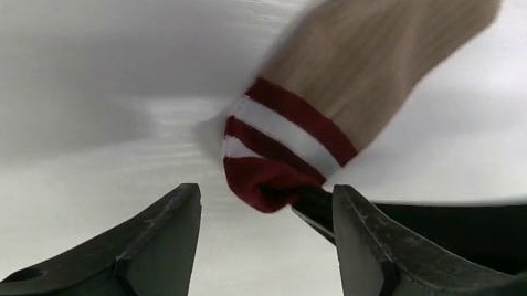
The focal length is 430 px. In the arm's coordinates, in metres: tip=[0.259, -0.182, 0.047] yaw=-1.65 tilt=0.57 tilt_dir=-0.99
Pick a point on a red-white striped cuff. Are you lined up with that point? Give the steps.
Red-white striped cuff: at (283, 147)
Going straight down, the gripper lands at: (227, 142)
Gap right in the image: about 0.026 m
Gap up in the image: about -0.010 m
Image right, in the arm's axes = (cos(yaw), sin(yaw)) = (cos(-1.65), sin(-1.65)) = (-0.079, -0.997)
Image up, in the arm's axes = (-sin(yaw), cos(yaw)) = (0.997, -0.079)
Move = gap right * image right + gap up * image up = 0.026 * (-0.079, -0.997) + (-0.010) * (0.997, -0.079) = (-0.012, -0.025) m
Target = tip + move = (0.259, -0.182) + (-0.012, -0.025) = (0.247, -0.207) m
Length of the move = sqrt((-0.012)^2 + (-0.025)^2) = 0.028 m
Lined up (within 0.02 m)? 0.028 >= 0.02, so no
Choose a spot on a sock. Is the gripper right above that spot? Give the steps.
Sock: at (341, 75)
Going straight down, the gripper lands at: (227, 142)
Gap right in the image: about 0.057 m
Gap up in the image: about 0.018 m
Image right, in the arm's axes = (cos(yaw), sin(yaw)) = (cos(-1.65), sin(-1.65)) = (-0.079, -0.997)
Image up, in the arm's axes = (-sin(yaw), cos(yaw)) = (0.997, -0.079)
Move = gap right * image right + gap up * image up = 0.057 * (-0.079, -0.997) + 0.018 * (0.997, -0.079) = (0.013, -0.058) m
Target = tip + move = (0.259, -0.182) + (0.013, -0.058) = (0.272, -0.240) m
Length of the move = sqrt(0.013^2 + (-0.058)^2) = 0.059 m
Lined up (within 0.02 m)? 0.059 >= 0.02, so no
